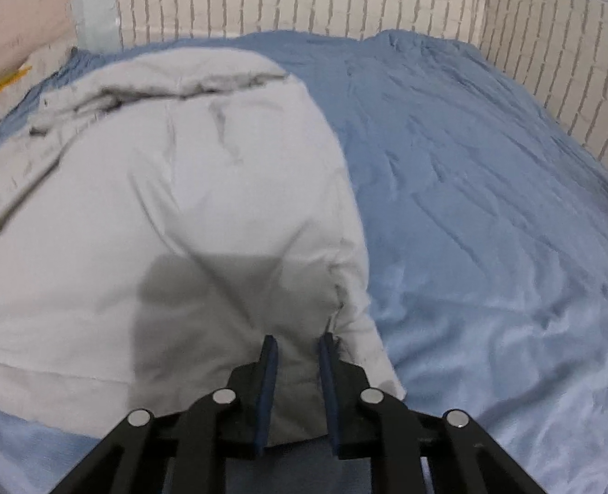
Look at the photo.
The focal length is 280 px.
In camera coordinates, the blue sheet at column 504, row 220 has a depth of 22.8 centimetres.
From where the picture was taken, point column 339, row 103 is about 39.3 centimetres away.
Point column 490, row 126 is at a depth of 43.6 centimetres.
The camera is separated from point column 149, row 372 by 10.5 centimetres.
